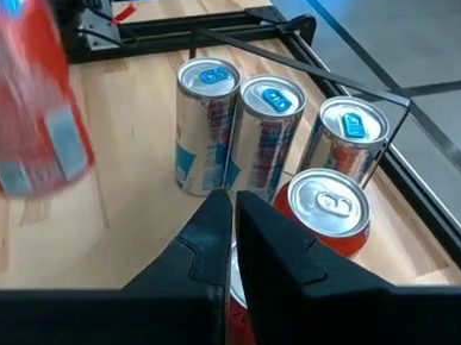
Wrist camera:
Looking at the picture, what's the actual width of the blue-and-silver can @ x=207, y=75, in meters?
Approx. 0.048 m.
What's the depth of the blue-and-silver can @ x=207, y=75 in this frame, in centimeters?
Approx. 31.9 cm.
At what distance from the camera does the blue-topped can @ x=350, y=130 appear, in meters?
Approx. 0.286 m.
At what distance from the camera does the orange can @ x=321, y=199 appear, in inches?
Approx. 10.0 in.
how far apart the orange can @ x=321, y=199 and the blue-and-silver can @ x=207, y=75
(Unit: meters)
Approx. 0.135 m.
